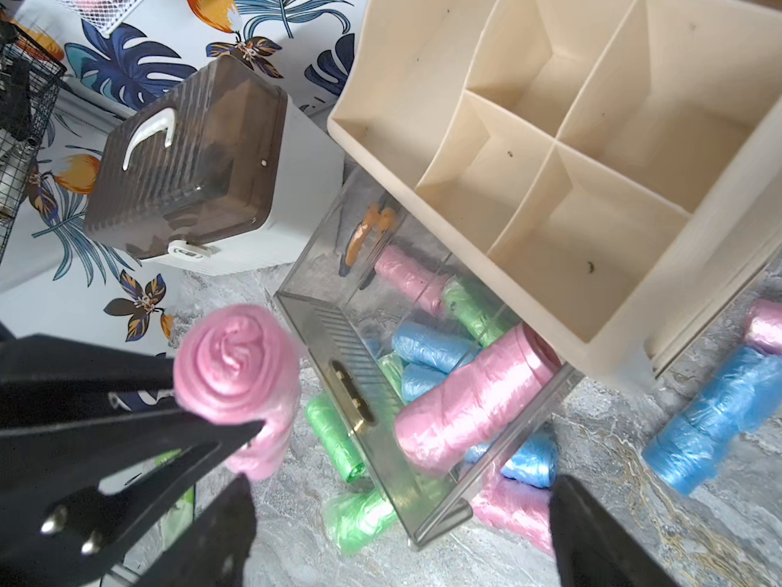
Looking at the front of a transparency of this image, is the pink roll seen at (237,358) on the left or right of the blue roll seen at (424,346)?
Left.

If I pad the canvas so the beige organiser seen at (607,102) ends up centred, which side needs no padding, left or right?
Left.

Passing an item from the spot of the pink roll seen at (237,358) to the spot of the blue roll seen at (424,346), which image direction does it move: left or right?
Right.

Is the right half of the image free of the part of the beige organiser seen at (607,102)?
No.

